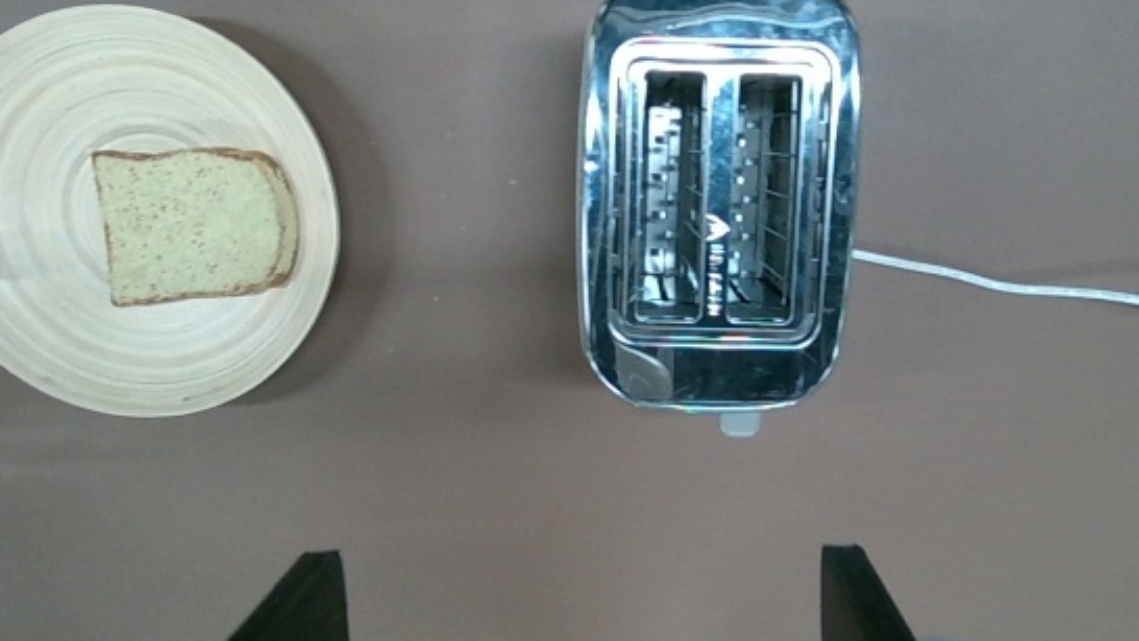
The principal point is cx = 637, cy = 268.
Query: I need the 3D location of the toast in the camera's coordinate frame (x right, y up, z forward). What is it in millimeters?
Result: -328, 31, 594
